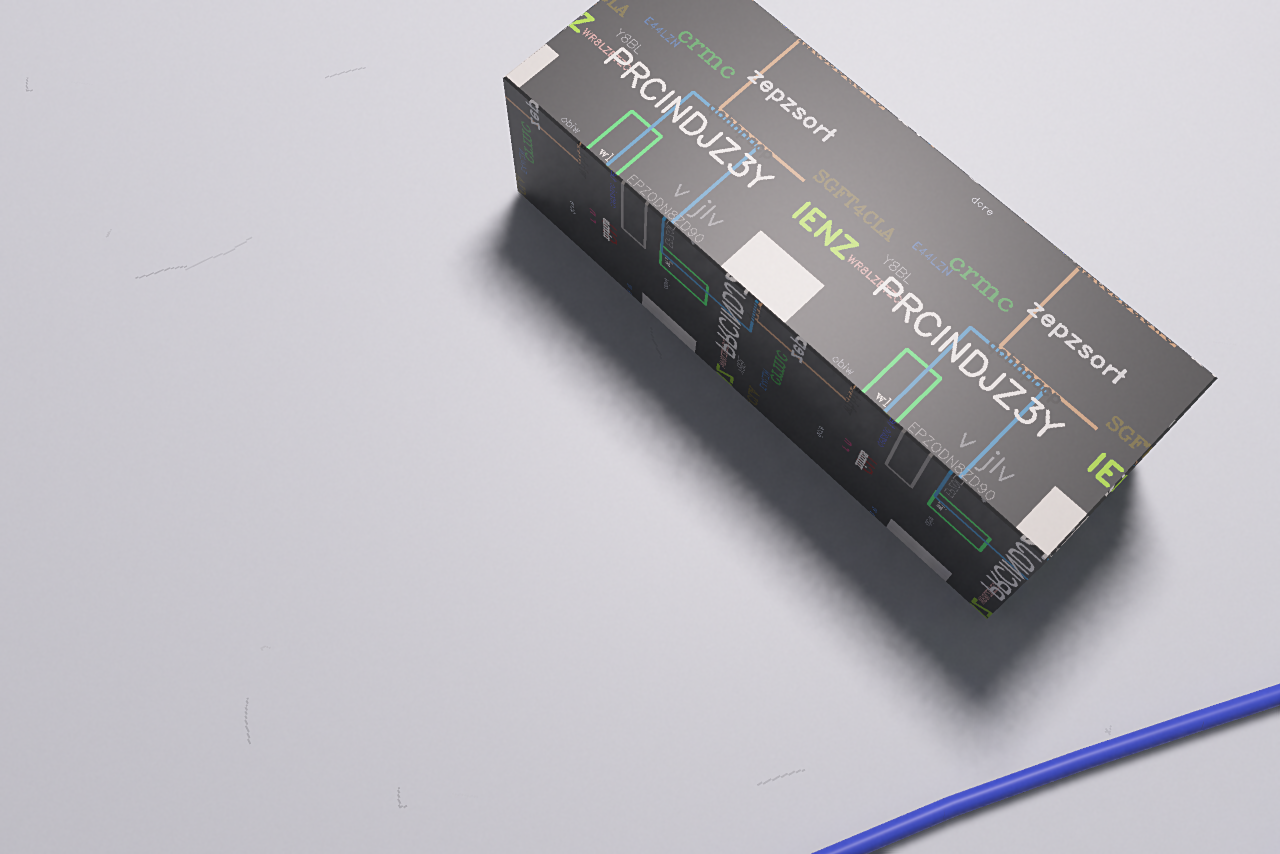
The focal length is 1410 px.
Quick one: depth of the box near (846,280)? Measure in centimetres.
38.6 cm
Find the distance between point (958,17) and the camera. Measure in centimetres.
49.8 cm
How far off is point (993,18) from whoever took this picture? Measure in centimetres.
49.8 cm
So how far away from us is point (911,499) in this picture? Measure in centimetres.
39.8 cm
